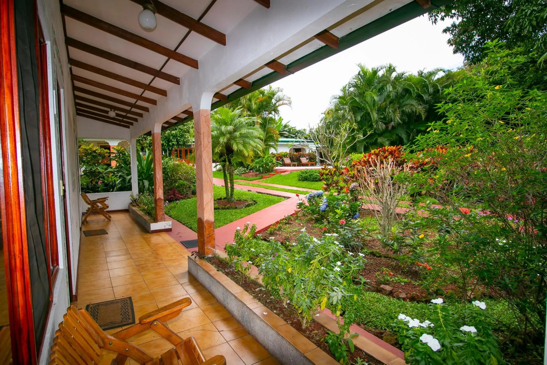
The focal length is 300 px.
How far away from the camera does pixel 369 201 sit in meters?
5.66

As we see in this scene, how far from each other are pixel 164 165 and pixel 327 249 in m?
11.4

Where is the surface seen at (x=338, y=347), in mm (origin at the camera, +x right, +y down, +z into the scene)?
(490, 1234, 2223)

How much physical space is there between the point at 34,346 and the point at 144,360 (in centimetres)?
97

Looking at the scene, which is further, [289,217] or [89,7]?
[289,217]

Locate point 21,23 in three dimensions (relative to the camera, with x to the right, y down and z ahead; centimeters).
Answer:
(-101, -64, 119)

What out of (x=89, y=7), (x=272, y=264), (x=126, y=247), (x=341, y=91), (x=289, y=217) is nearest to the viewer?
(x=272, y=264)

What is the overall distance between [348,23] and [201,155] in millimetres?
2839

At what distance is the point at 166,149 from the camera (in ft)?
62.5

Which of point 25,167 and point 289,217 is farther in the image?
point 289,217

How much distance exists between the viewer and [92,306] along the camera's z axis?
12.1 ft

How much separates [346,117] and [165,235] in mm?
15212

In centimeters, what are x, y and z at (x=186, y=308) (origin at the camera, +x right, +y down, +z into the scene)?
(-105, 153, 359)

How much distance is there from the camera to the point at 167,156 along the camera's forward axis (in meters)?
18.4

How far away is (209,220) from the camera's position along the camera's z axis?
15.4 feet

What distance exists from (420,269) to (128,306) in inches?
154

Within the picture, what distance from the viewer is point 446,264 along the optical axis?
8.31 ft

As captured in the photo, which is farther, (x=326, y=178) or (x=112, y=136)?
(x=112, y=136)

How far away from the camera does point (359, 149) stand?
741 inches

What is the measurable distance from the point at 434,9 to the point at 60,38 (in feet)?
13.2

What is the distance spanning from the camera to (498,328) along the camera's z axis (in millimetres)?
2369

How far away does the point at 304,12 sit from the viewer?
8.07ft

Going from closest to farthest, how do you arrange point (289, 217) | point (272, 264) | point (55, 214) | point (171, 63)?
point (55, 214), point (272, 264), point (171, 63), point (289, 217)
